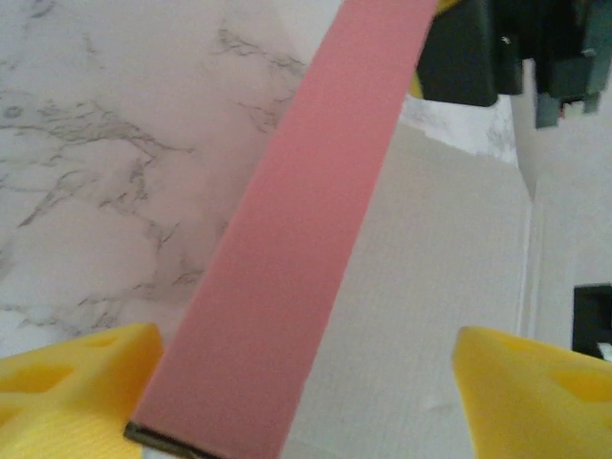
Is it pixel (75,315) or pixel (226,106) that's farther from the camera?
Looks like pixel (226,106).

Report the point-to-point distance between pixel (226,106) and pixel (574,110). No need to be exact.
Close to 6 inches.

Tell me the distance from the viewpoint to pixel (574,110). No need to be exact.
Estimated at 6 inches.

Under 20 inches from the camera, pixel (448,89)? True or false?
True.

